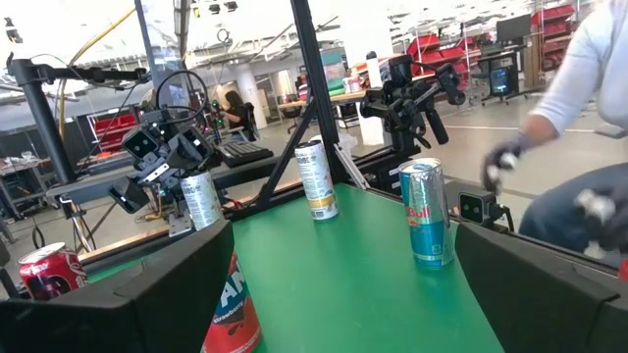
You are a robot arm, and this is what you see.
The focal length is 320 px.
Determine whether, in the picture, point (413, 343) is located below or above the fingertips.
below

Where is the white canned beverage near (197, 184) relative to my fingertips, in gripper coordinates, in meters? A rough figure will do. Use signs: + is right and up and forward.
[-0.20, -0.13, 0.38]

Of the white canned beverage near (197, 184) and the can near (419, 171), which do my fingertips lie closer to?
can

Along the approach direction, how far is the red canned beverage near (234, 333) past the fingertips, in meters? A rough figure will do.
0.16

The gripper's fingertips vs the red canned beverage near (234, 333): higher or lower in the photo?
higher

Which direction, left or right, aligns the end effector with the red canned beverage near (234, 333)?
left

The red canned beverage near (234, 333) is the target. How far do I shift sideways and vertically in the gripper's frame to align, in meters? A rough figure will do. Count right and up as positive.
[-0.10, -0.21]

